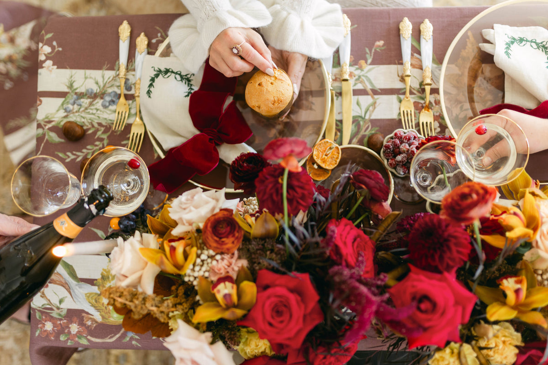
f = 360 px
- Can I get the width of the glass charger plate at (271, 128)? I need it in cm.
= 30.3
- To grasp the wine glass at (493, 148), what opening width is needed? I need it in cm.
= 9.7
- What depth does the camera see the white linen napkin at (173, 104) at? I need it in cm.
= 59.6
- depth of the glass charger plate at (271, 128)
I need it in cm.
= 61.0
